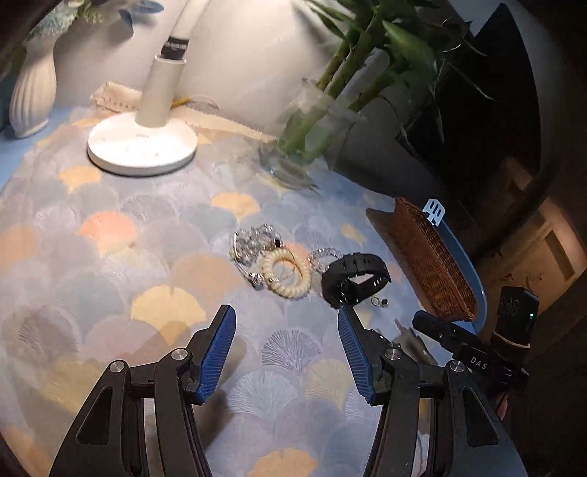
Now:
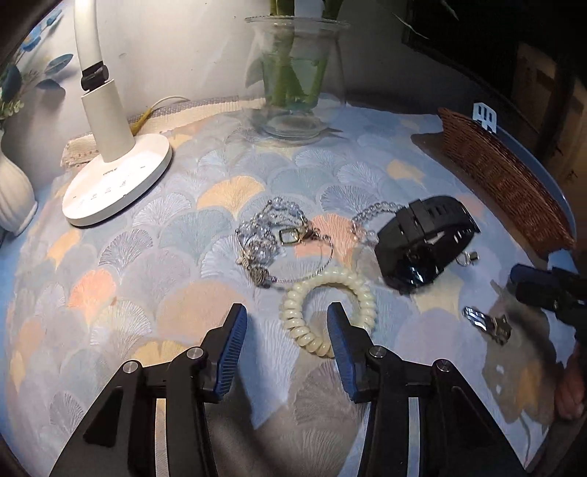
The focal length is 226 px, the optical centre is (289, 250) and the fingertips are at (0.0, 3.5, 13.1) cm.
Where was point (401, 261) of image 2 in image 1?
[336, 286]
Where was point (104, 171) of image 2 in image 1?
[136, 132]
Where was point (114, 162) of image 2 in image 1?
[146, 129]
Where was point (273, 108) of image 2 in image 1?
[278, 149]
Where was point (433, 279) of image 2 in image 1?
[354, 304]
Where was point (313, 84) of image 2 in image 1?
[317, 147]
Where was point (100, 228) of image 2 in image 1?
[123, 180]
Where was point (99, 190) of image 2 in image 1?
[132, 148]
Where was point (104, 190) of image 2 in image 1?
[138, 150]
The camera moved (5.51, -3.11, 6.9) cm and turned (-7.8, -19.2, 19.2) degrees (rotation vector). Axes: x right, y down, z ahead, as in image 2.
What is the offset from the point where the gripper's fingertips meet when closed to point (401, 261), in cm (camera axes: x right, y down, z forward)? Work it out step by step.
Match in image 1: (336, 286)
Lens distortion: small
With the camera's turn undone = (336, 286) rotated by (7.8, 19.2, -19.2) degrees = (428, 225)
Disparity in y = 225 − 261 = -36 px
Pixels from centre = 225 − 250 = -25 px
Depth = (focal length × move down − pixels from centre × move ahead) / disparity = (226 × (-3.11) − (-25) × 6.9) / (-36) = (-702.86 − (-172.5)) / (-36) = -530.36 / (-36) = 14.7 cm
Right of the camera ≈ 7.9 cm
Down from the camera ≈ 0.8 cm
Offset = (right, down, depth) − fingertips = (7.9, 0.8, 14.7) − (0.0, 3.5, 13.1) = (7.9, -2.7, 1.6) cm
Between the fingers? no
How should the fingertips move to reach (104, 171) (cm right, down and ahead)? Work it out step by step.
Match in image 1: (136, 132)
Lens distortion: too large to triangulate
Estimated depth ≈ 19.3 cm
Right of the camera ≈ -22.4 cm
Down from the camera ≈ -9.6 cm
Offset = (right, down, depth) − fingertips = (-22.4, -9.6, 19.3) − (0.0, 3.5, 13.1) = (-22.4, -13.1, 6.2) cm
Between the fingers? no
